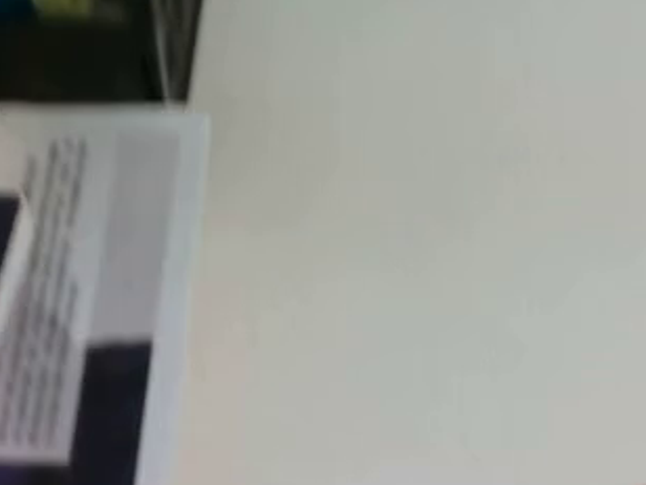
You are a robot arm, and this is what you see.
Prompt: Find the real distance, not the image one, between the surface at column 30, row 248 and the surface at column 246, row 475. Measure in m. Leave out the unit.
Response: 0.090

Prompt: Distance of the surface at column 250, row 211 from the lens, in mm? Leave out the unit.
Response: 412

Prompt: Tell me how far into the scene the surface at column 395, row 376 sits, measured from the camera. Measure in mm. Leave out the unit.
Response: 384

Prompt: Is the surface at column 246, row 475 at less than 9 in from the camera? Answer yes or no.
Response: No.

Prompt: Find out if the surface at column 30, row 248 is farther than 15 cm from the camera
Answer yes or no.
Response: Yes.

